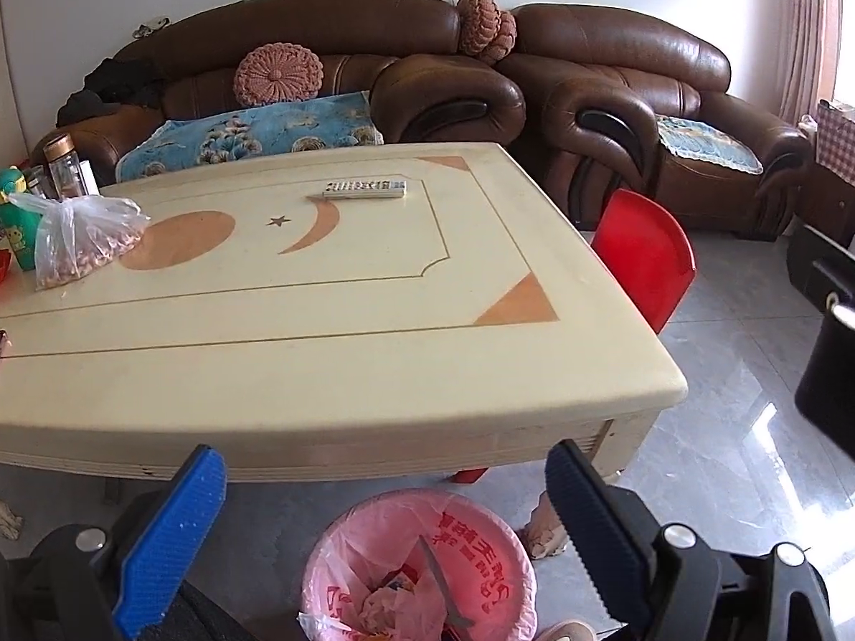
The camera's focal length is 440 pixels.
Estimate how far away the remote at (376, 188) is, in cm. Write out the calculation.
True size ~ 13.9 cm
Edges: (325, 189), (406, 188)
Size in the image = sqrt((406 - 325)**2 + (189 - 188)**2) = 81 px
Depth = focal length * true size / size in the image = 440 * 13.9 / 81 = 75.5 cm
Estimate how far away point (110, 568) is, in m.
0.066
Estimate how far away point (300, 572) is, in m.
0.696
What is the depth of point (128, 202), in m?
0.596
